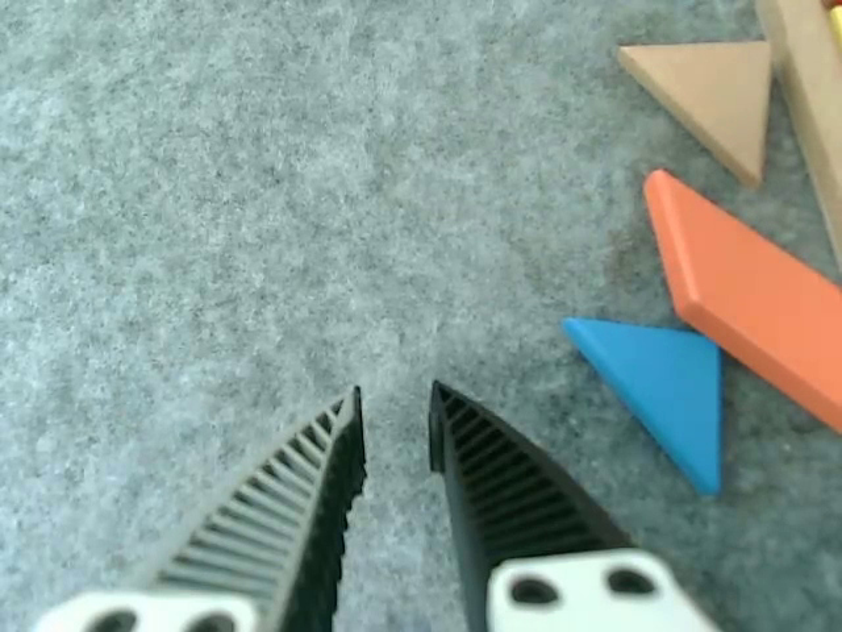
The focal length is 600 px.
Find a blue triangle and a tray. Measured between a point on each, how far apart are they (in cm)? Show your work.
Blue triangle: pixel (658, 387), depth ≈ 12.4 cm
Tray: pixel (809, 79), depth ≈ 13.1 cm
Difference in the image plane ≈ 7.6 cm
Depth difference = 13.1 - 12.4 = 0.7 cm
Straight-line distance = √(difference in the image plane² + depth difference²) = √(7.6² + 0.7²) = 7.6 cm
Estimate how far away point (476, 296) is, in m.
0.142
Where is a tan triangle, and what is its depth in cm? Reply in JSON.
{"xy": [711, 86], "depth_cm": 13.5}
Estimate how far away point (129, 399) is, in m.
0.149
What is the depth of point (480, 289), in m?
0.142
